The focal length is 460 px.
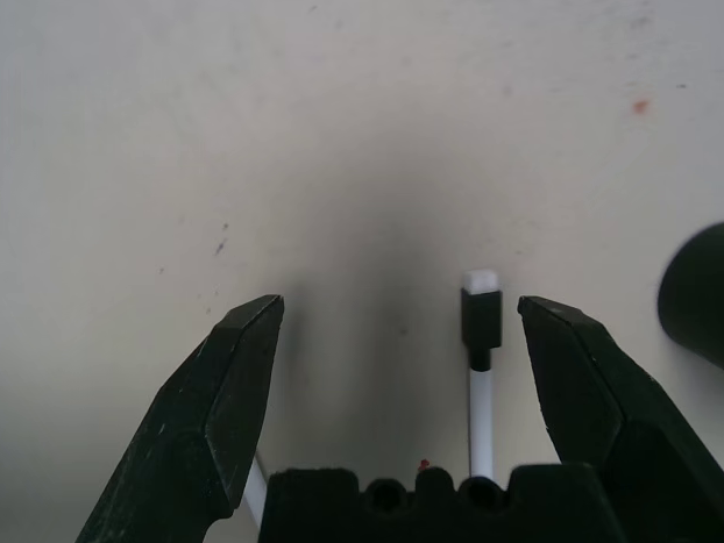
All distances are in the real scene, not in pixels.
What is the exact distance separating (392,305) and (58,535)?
157 millimetres

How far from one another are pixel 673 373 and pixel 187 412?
22.7 centimetres

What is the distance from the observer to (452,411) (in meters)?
0.197

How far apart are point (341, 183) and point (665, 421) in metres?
0.116

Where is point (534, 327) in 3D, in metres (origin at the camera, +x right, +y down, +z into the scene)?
(0.044, 0.014, 0.117)

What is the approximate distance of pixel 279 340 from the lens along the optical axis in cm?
17.2

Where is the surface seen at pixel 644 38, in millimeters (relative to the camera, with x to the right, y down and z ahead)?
(103, -85, 169)

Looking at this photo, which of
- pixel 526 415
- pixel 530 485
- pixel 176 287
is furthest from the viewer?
pixel 526 415

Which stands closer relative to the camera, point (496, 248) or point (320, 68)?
point (320, 68)

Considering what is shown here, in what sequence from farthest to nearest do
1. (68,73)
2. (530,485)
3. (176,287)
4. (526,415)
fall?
(526,415), (176,287), (68,73), (530,485)

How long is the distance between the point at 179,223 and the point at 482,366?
0.127 meters

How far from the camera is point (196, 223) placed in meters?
0.153

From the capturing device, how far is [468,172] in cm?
16.9

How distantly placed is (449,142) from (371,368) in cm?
9.1

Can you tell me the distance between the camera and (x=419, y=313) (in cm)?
18.1

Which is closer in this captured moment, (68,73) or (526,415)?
(68,73)

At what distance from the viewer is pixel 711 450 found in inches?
9.30

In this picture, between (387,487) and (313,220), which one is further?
(313,220)

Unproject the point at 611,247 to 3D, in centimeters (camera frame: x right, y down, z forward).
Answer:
(10.3, -1.0, 19.1)

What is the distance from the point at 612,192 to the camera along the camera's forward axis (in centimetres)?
18.4

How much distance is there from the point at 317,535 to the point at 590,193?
0.171 meters

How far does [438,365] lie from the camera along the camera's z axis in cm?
18.9

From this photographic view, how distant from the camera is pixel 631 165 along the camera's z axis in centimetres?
18.2
